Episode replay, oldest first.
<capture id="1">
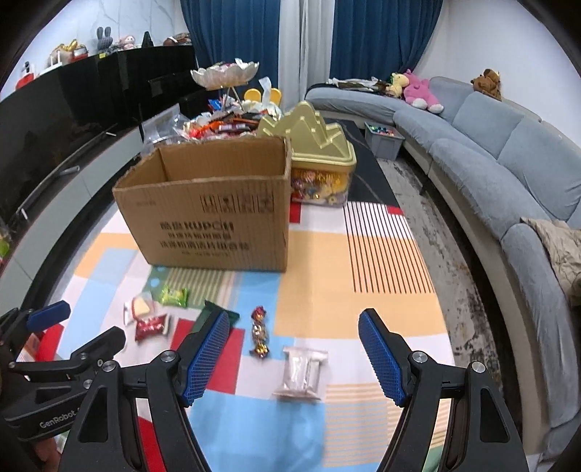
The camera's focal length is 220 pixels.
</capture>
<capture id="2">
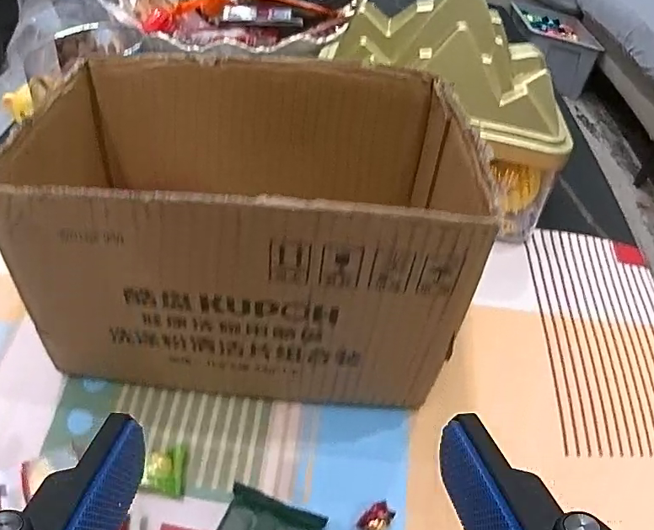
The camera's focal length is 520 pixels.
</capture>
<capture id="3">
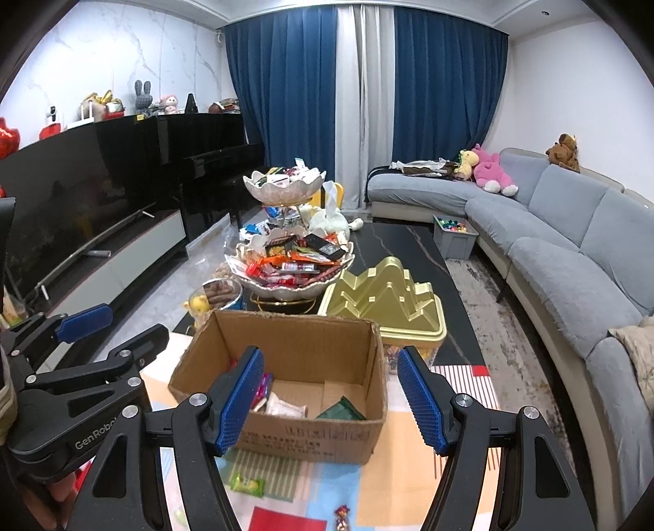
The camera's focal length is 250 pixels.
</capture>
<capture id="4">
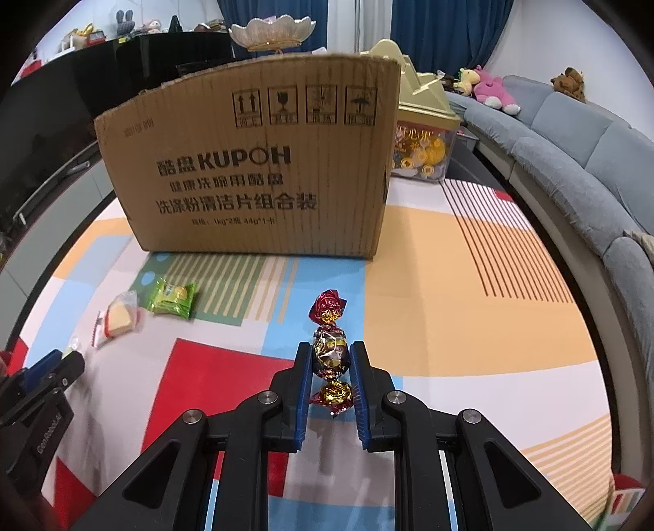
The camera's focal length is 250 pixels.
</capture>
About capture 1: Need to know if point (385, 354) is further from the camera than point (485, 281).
No.
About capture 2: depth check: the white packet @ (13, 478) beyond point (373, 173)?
No.
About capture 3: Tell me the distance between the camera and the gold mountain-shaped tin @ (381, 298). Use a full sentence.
The distance from the camera to the gold mountain-shaped tin @ (381, 298) is 14.3 inches.
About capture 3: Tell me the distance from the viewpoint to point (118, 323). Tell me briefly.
Point (118, 323) is at a depth of 41.9 inches.
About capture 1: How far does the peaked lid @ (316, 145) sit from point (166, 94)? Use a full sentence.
Measured point to point, point (166, 94) and the peaked lid @ (316, 145) are 71.5 inches apart.
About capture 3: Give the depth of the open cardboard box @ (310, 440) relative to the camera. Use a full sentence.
Relative to the camera, the open cardboard box @ (310, 440) sits at a depth of 8.9 inches.
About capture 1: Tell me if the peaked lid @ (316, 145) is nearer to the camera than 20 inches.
Yes.
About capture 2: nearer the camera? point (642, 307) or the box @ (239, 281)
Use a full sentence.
Looking at point (642, 307) and the box @ (239, 281), what sits nearer the lens is the box @ (239, 281).
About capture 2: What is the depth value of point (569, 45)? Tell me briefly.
Along the camera's viewing axis, point (569, 45) is 56.3 inches out.
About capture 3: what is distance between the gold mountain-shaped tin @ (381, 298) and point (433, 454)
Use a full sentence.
Taking depth into account, the gold mountain-shaped tin @ (381, 298) and point (433, 454) are 10.0 inches apart.
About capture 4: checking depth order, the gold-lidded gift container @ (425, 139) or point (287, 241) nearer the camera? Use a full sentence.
When the gold-lidded gift container @ (425, 139) and point (287, 241) are compared by distance to the camera, the closer is point (287, 241).
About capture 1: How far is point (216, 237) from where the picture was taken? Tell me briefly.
The distance from the camera to point (216, 237) is 10.6 inches.
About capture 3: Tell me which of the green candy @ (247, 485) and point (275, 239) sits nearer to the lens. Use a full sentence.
From the camera's viewpoint, the closer of the green candy @ (247, 485) and point (275, 239) is the green candy @ (247, 485).
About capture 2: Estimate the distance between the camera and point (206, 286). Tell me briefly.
Point (206, 286) is at a depth of 9.1 inches.
